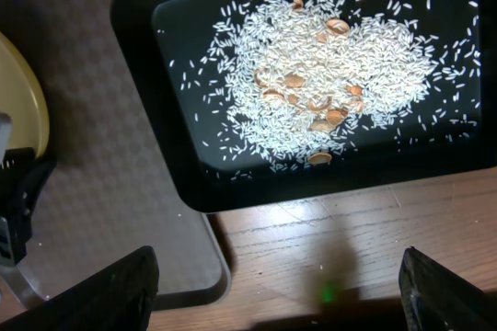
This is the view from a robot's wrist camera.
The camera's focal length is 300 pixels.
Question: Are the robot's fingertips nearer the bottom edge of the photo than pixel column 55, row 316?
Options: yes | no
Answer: no

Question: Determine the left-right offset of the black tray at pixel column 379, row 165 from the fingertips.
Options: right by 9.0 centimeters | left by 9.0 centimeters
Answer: right by 9.0 centimeters

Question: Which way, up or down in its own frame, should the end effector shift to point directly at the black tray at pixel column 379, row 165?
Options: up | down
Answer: down

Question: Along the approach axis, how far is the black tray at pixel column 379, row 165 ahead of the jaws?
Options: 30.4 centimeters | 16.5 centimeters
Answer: 16.5 centimeters

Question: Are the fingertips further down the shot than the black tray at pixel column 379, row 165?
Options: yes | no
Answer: yes

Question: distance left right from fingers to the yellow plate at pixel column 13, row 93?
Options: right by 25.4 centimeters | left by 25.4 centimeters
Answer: left by 25.4 centimeters

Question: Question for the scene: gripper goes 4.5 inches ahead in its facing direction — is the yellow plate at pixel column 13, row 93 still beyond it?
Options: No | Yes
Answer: Yes

